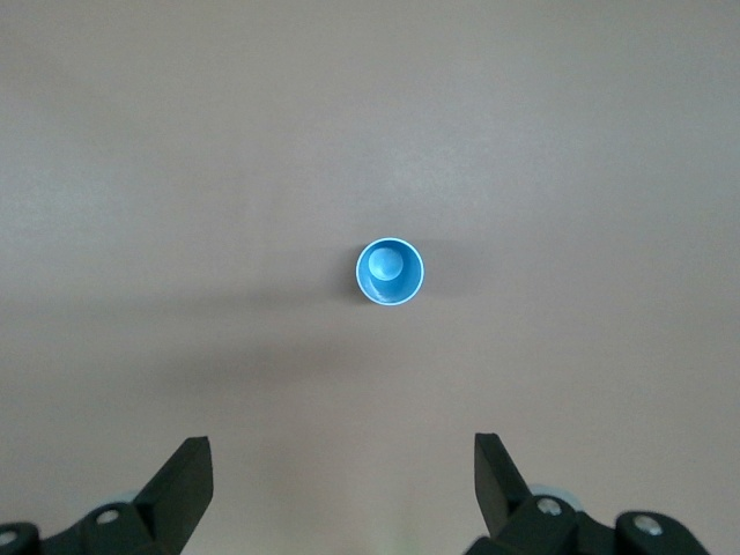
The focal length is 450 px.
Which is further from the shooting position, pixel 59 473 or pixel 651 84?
pixel 59 473

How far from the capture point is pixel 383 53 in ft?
1.913

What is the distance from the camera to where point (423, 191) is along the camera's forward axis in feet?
1.997

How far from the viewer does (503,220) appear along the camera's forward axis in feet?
2.016

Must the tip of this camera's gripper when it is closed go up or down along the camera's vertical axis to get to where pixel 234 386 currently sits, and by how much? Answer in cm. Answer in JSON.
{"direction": "down", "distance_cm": 9.5}

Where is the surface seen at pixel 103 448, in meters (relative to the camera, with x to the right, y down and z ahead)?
(-0.398, 0.249, 0.655)

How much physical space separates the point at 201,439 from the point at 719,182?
2.393 feet

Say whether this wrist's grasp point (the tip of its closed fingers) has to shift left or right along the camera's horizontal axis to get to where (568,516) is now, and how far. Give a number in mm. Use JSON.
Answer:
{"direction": "right", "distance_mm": 55}

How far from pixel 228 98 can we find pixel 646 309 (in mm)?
648

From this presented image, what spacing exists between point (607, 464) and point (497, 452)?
0.658 metres

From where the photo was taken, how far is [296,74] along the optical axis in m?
0.586

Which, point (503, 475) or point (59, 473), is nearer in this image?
point (503, 475)

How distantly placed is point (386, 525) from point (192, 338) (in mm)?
404

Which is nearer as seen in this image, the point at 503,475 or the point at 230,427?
the point at 503,475

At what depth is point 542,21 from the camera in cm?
57.8

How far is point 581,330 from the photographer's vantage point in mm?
636

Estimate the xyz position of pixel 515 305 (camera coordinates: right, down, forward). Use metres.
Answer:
(0.201, 0.037, 0.631)

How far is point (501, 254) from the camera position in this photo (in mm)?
621

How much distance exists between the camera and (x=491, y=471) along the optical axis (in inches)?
4.93

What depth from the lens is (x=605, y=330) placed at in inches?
25.08

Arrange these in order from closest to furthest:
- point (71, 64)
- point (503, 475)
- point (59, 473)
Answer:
1. point (503, 475)
2. point (71, 64)
3. point (59, 473)

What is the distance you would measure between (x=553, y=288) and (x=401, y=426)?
294 millimetres

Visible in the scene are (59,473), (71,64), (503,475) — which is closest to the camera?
(503,475)

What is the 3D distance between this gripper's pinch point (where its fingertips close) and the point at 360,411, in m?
0.505

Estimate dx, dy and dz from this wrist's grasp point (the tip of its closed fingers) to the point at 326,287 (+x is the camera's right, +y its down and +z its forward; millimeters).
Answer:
(-54, -49, 462)

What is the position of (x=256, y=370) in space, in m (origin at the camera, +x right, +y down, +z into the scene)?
(-0.168, 0.131, 0.641)

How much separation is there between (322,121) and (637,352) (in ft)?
1.809
